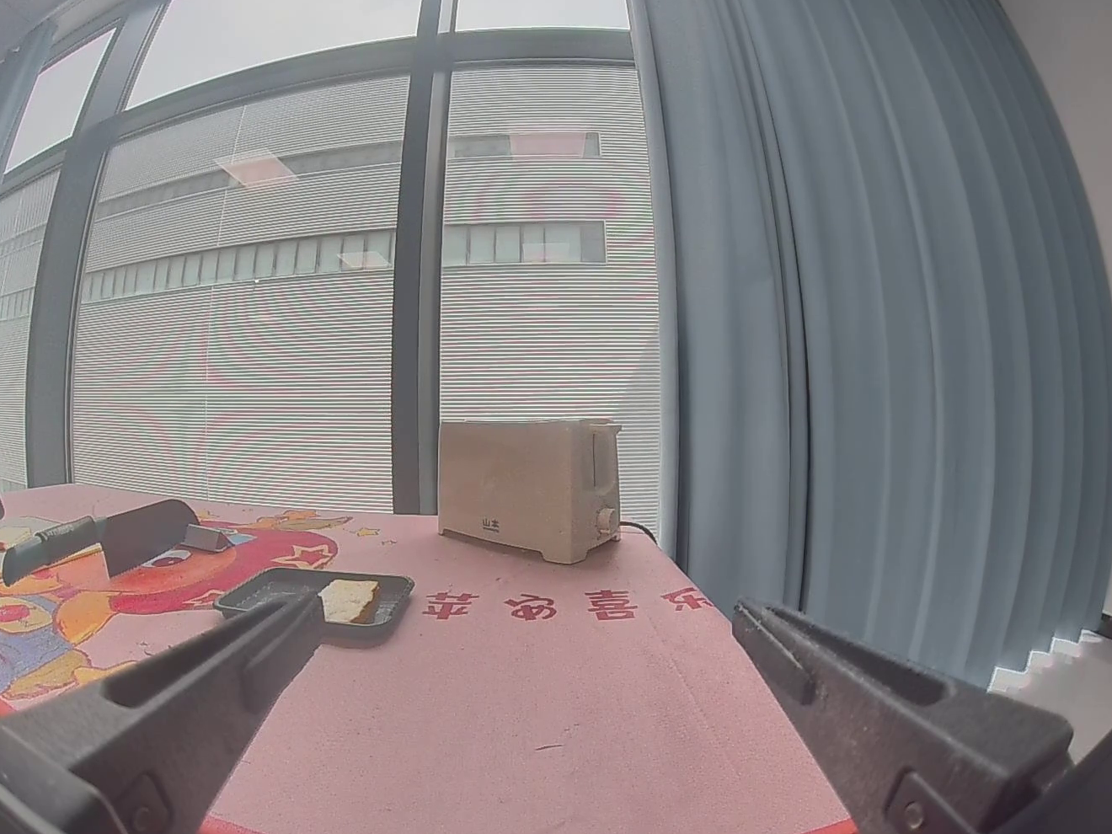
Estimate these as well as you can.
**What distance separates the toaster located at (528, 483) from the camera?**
Somewhere near 49.9 cm.

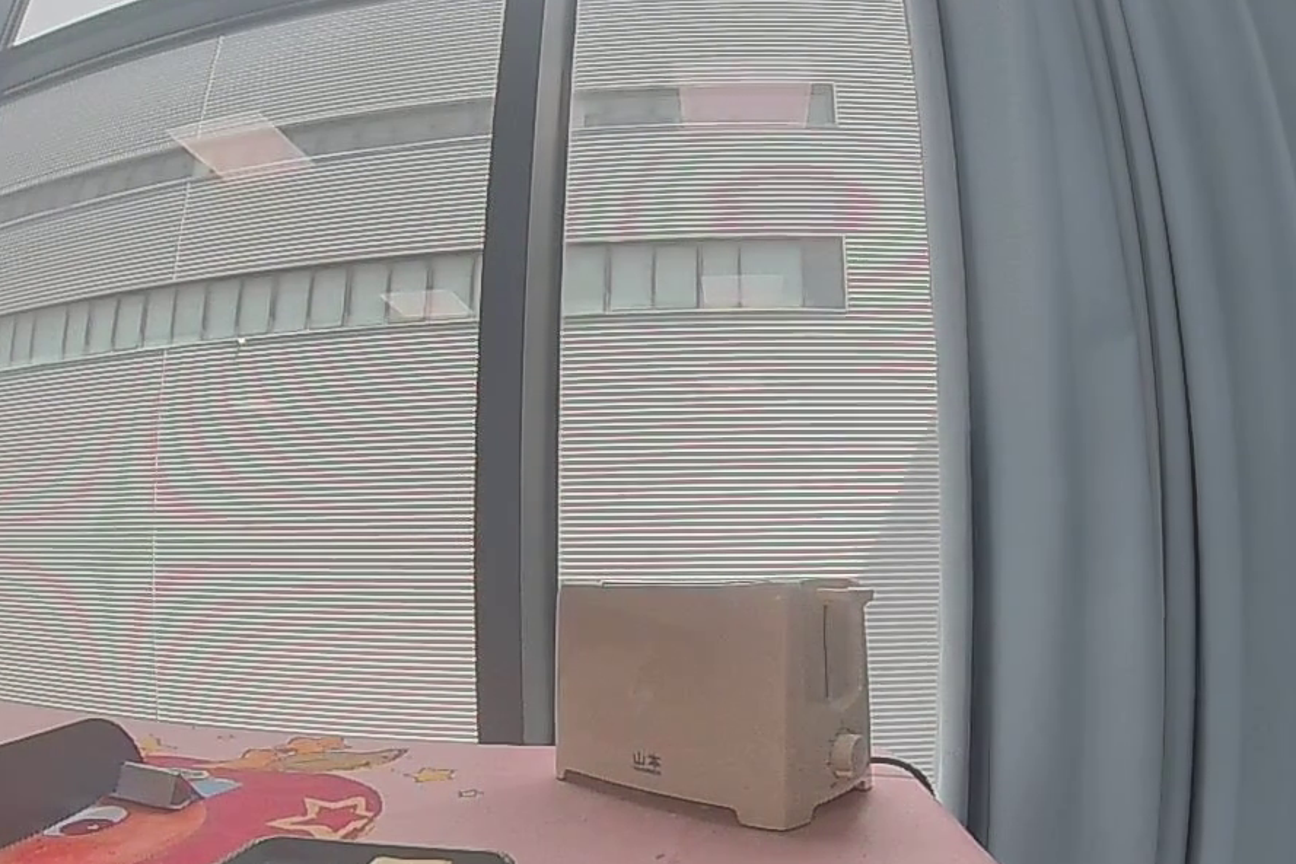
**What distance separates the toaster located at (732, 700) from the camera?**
Somewhere near 49.0 cm.

